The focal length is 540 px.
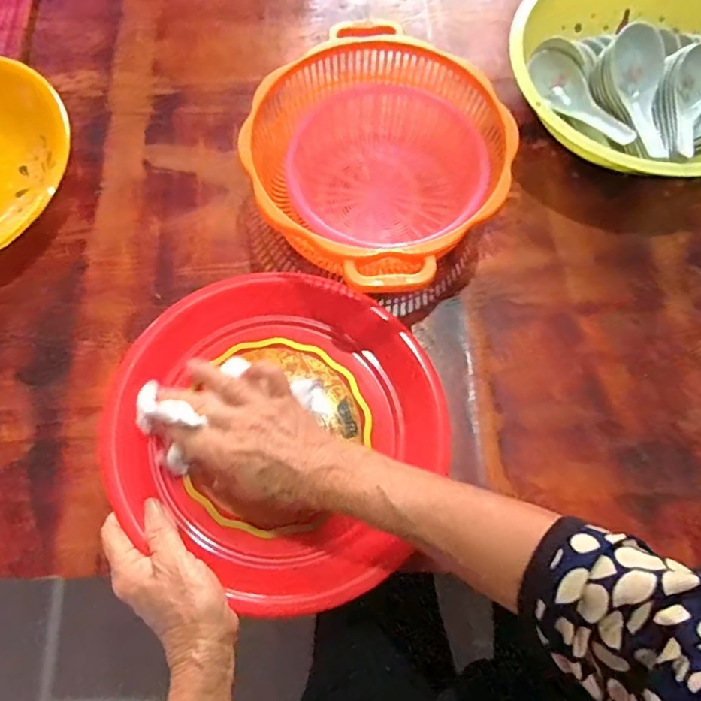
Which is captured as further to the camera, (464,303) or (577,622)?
(464,303)

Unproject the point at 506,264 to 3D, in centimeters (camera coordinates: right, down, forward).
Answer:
(13.7, -7.7, 49.9)

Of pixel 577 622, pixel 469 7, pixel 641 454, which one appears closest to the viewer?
pixel 577 622

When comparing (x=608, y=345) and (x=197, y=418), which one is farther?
(x=608, y=345)

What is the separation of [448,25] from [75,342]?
0.509 metres

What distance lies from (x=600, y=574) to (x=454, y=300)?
0.261 metres

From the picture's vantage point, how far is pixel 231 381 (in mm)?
401

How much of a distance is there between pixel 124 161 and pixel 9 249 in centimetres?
14.0

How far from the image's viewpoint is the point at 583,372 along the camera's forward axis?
1.519 ft

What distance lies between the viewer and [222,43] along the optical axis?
573mm

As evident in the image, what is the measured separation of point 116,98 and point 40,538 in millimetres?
436

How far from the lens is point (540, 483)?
43.4cm

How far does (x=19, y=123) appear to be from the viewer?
20.00 inches

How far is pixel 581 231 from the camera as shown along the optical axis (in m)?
0.510

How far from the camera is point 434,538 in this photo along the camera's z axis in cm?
32.5

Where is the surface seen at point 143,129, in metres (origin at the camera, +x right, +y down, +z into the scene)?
(-0.212, -0.225, 0.538)

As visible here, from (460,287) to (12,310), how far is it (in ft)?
1.311

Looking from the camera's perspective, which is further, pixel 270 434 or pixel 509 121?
pixel 509 121

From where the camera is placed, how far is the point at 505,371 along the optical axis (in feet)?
1.527

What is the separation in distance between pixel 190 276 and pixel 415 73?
0.274 meters

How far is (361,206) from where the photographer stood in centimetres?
51.2

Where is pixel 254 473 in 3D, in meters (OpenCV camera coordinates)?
(-0.066, 0.083, 0.358)

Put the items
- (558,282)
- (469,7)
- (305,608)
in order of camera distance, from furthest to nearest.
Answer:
(469,7) > (558,282) > (305,608)
